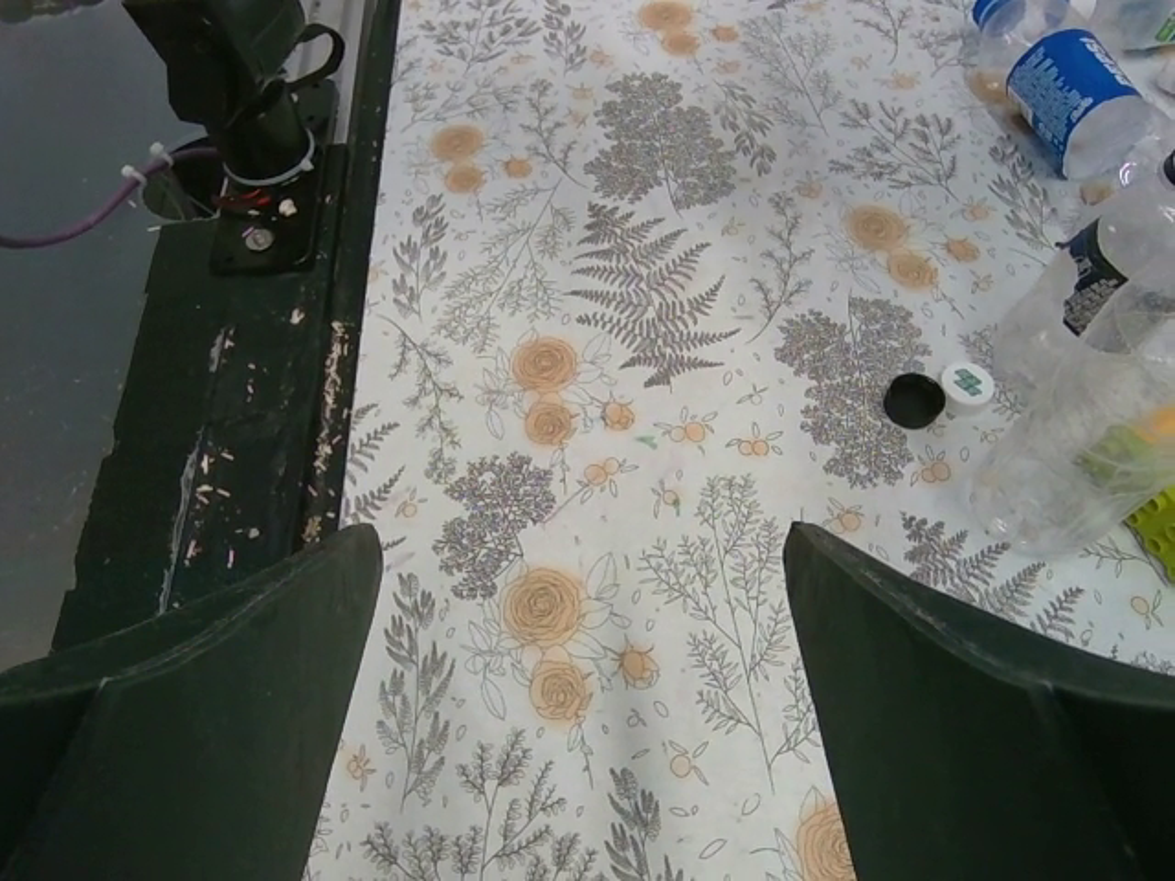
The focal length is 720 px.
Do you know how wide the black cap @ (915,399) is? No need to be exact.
Just about 31 mm.
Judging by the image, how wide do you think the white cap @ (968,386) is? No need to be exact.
Around 28 mm, I'd say.
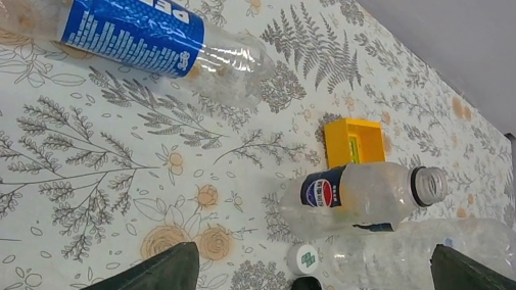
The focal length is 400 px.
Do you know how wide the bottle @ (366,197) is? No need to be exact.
Just about 53 mm.
